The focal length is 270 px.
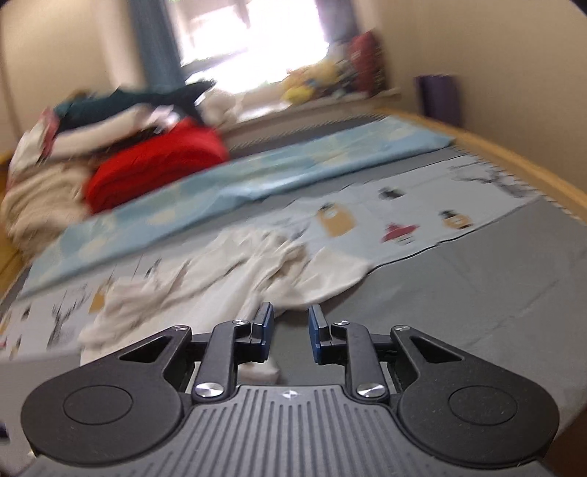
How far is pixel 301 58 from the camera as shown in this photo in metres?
1.77

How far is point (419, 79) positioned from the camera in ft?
3.60

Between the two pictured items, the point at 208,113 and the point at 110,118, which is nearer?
the point at 110,118

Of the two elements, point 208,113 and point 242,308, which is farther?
point 208,113

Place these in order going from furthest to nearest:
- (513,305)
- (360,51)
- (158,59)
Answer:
(158,59), (360,51), (513,305)

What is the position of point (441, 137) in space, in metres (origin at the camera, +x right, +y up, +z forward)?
(0.531, 0.384, 0.813)

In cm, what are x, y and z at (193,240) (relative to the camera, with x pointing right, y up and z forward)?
(-26.6, 1.5, 70.5)

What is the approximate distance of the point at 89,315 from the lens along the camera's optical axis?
53.6 cm

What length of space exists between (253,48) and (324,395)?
2.33m

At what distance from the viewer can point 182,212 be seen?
2.696 ft

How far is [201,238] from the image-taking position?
2.305 feet

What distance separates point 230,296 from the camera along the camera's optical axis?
1.591ft

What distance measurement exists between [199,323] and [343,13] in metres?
2.10

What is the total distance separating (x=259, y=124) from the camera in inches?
53.43

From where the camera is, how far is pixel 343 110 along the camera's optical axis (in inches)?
54.19

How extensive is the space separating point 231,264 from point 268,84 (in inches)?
60.24

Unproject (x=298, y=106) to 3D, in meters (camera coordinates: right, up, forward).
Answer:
(0.036, 0.746, 1.338)

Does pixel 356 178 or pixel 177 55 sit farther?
pixel 177 55

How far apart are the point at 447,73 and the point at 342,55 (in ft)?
2.59

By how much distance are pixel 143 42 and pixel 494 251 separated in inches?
88.41

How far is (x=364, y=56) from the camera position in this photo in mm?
1207

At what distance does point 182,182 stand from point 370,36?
4.090 feet

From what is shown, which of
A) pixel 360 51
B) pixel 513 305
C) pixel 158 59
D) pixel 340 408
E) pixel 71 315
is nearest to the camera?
pixel 340 408
